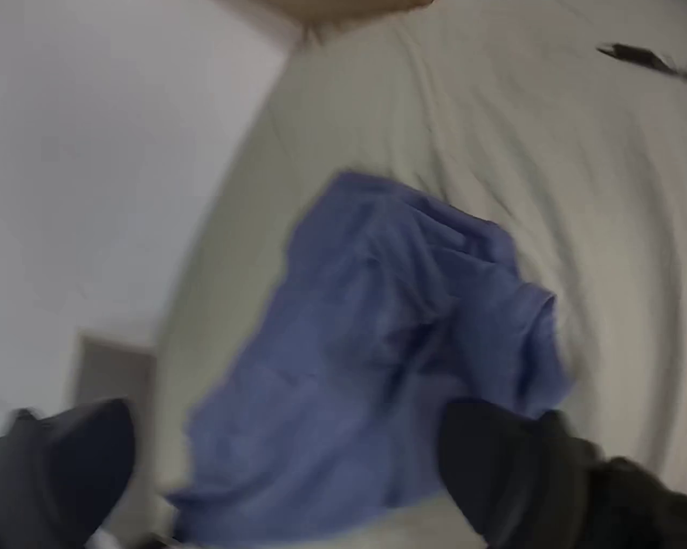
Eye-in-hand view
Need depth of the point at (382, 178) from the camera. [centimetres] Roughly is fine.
It's roughly 31 centimetres from the lens.
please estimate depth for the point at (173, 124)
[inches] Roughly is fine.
Depth: 30 inches.
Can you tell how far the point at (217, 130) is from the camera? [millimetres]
Approximately 848 millimetres.
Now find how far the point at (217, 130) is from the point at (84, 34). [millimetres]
That's roughly 545 millimetres.
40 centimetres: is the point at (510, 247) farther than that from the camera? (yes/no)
no
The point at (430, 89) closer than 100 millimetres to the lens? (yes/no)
no
